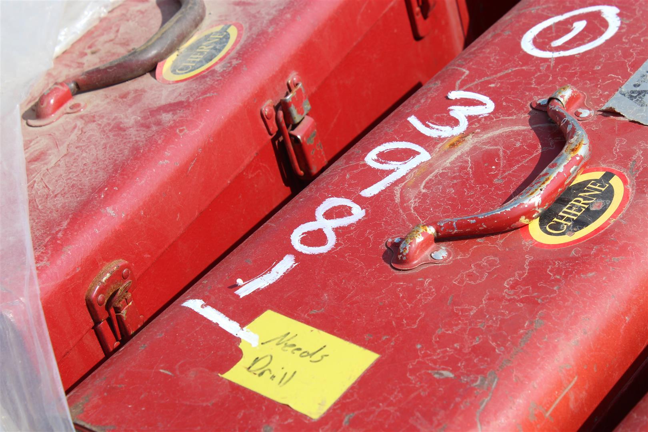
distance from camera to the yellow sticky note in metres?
Estimated at 0.579 m.
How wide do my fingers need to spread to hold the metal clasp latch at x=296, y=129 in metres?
Looks like 0.035 m.
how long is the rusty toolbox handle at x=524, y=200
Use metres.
Looks like 0.147 m.
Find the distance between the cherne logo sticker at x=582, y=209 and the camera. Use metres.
It's about 0.615 m away.
